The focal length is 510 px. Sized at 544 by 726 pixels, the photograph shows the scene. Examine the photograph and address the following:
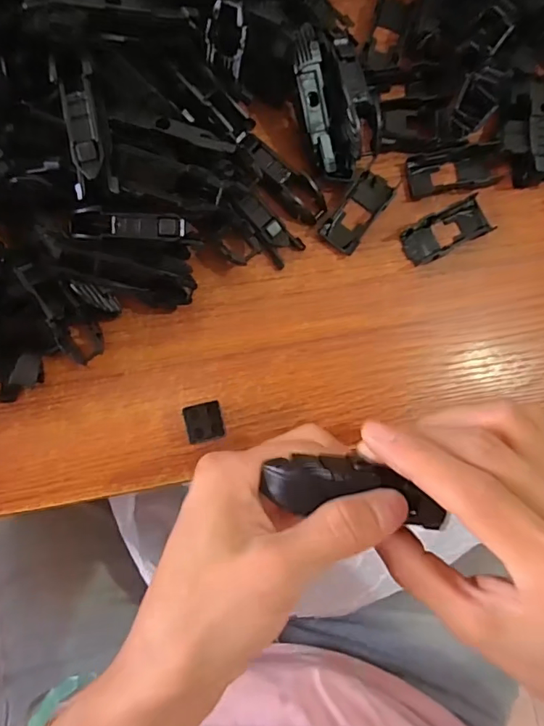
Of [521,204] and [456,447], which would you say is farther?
[521,204]

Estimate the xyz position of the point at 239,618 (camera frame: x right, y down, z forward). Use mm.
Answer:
(-11, 83, 166)

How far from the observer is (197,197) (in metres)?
0.249

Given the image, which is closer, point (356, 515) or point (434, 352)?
point (356, 515)

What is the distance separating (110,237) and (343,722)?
0.323m

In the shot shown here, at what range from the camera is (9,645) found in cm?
37.7

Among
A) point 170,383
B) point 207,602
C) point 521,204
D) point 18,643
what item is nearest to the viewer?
point 207,602

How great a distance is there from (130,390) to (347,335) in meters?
0.124

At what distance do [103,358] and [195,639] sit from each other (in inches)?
6.29

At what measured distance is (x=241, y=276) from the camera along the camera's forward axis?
0.949 ft

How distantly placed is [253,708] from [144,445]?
0.190 meters

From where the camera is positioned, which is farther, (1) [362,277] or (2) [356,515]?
(1) [362,277]

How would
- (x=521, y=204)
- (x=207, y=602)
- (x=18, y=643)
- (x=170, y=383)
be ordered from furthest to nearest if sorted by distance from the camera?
(x=18, y=643), (x=521, y=204), (x=170, y=383), (x=207, y=602)

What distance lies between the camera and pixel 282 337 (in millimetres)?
288

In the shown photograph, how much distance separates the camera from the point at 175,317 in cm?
28.3

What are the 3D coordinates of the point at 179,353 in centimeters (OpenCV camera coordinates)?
(-5.1, -0.5, 28.2)

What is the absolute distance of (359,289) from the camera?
29.4 cm

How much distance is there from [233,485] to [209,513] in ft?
0.044

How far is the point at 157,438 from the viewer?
0.277m

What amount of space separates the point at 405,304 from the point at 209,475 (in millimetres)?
163

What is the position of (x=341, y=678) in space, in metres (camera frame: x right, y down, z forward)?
(0.047, 0.212, 0.343)

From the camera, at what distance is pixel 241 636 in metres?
0.167

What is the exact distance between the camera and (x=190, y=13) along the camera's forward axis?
0.763ft
